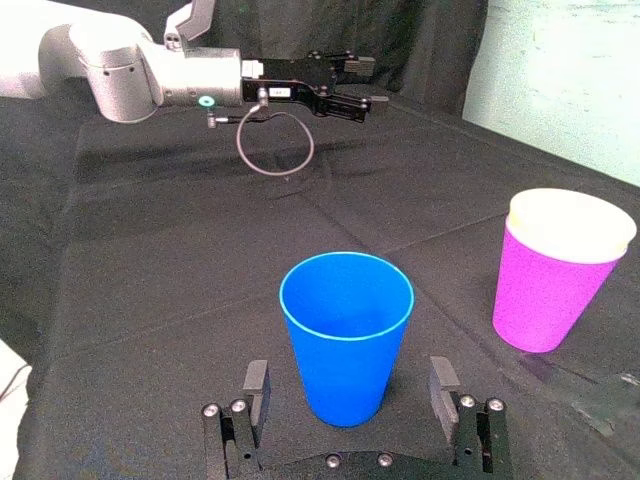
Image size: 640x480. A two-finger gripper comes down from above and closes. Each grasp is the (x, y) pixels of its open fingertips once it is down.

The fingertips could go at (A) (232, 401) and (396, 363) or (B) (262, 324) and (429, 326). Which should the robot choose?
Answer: B

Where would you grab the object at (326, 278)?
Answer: [[263, 330], [429, 335]]

